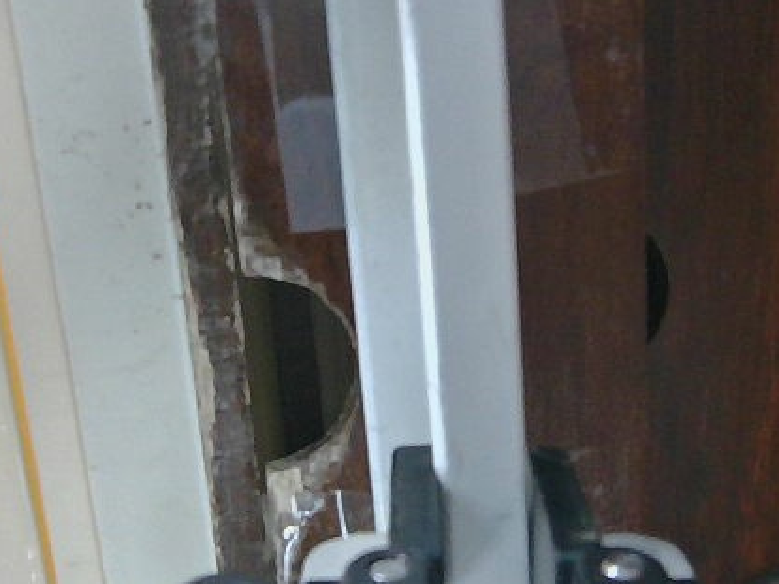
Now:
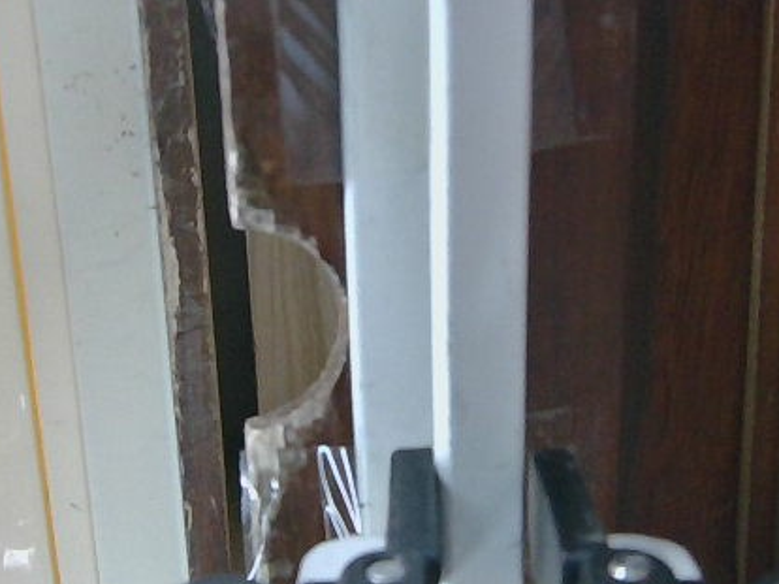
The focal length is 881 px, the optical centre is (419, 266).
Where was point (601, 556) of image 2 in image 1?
on the gripper
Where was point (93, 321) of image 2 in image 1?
[111, 441]
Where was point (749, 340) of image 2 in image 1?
out of view
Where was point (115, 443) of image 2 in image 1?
out of view
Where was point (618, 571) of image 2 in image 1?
on the gripper
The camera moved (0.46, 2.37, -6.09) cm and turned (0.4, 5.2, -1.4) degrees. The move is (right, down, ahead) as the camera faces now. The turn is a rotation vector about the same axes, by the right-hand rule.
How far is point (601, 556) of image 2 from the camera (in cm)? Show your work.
Match in image 1: it moves with the camera, so can't triangulate
Depth ≈ 11.4 cm
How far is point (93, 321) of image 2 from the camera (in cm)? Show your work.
Match in image 1: (111, 441)
Lens distortion: small
With the camera's turn undone = (111, 441) rotated by (-0.4, -5.2, 1.4) degrees = (13, 445)
Parallax in y = 445 - 321 = 124 px
Pixels from centre = 445 - 266 = 179 px
Depth = (focal length * move down - pixels from centre * move ahead) / parallax = (881 * 2.37 - 179 * (-6.09)) / 124 = (2087.97 - (-1090.11)) / 124 = 3178.08 / 124 = 25.6 cm
